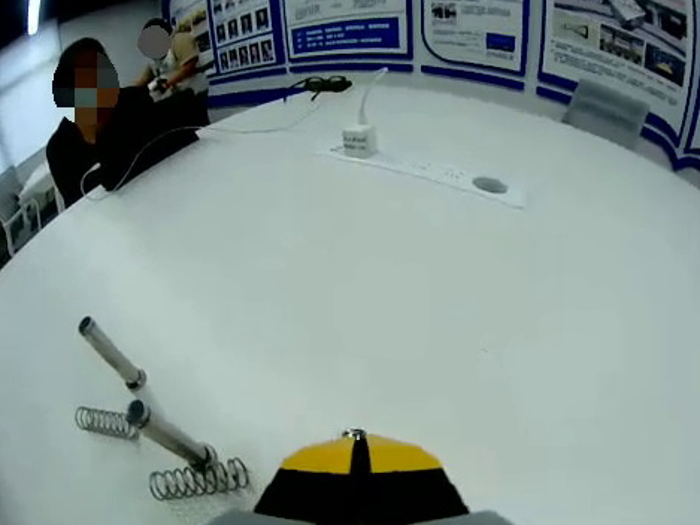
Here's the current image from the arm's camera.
How far is it from point (447, 52) over to point (536, 103), in cm? Leave out the unit.
=> 64.7
What distance is point (578, 163) from the camera at, in cm? Leave out the unit.
=> 40.4
How far is point (536, 103) from me, looking through this camera, in cm? Leave out the unit.
=> 148.5
Would point (266, 327) be more than 40 cm from the camera in this shot?
=> nope
Camera distance of point (327, 264), in cm? Leave out the unit.
=> 23.3
From where this photo was taken, how far away is point (433, 32), in cm? Leave out the unit.
=> 157.7
Now determine: point (402, 184) or point (447, 52), which is farther from the camera?
=> point (447, 52)
